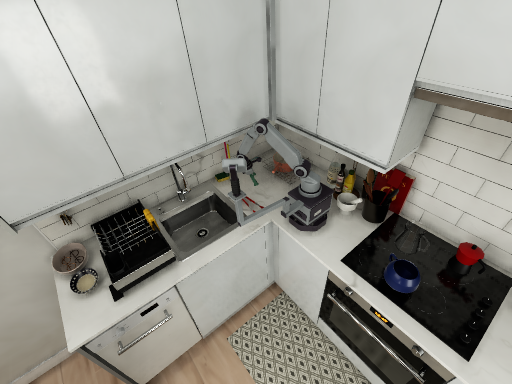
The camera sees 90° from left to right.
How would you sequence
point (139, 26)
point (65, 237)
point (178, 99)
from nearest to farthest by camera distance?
1. point (139, 26)
2. point (178, 99)
3. point (65, 237)

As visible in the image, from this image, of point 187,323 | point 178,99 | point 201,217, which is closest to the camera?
point 178,99

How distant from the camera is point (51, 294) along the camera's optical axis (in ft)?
5.120

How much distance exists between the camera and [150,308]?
1294mm

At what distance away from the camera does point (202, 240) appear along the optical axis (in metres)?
1.678

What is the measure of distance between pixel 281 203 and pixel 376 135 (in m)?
0.509

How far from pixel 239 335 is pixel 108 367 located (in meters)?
0.895

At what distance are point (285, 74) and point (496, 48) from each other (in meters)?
0.848

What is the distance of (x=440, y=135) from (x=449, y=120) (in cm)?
7.6

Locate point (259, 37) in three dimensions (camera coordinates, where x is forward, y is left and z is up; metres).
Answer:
(1.251, -0.017, 0.761)

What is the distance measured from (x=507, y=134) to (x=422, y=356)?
95.2cm

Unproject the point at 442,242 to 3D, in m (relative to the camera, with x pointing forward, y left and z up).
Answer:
(1.342, -0.985, -0.267)

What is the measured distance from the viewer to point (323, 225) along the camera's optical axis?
1.480 meters

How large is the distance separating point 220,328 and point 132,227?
1.048m

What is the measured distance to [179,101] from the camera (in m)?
1.158

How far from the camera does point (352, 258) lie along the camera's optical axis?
1304 millimetres

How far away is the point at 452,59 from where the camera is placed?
30.26 inches

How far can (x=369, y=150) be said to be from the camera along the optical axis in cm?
114.0

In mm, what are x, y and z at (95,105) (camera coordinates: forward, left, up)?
(963, 608, 328)

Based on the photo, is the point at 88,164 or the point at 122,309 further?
the point at 122,309

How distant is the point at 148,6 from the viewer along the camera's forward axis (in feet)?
3.007
